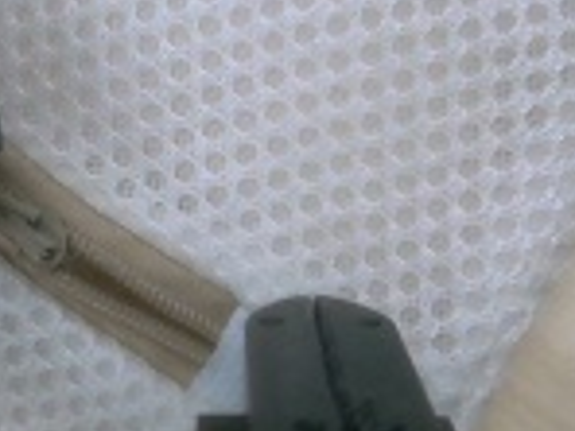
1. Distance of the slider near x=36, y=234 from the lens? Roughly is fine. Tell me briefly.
The slider near x=36, y=234 lies at roughly 112 millimeters from the camera.
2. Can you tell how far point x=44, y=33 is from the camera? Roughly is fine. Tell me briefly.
Point x=44, y=33 lies at roughly 122 millimeters from the camera.
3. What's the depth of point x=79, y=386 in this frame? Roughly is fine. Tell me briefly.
The estimated depth of point x=79, y=386 from the camera is 109 millimeters.
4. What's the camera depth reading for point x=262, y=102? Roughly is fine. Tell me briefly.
In camera coordinates, point x=262, y=102 has a depth of 117 millimeters.
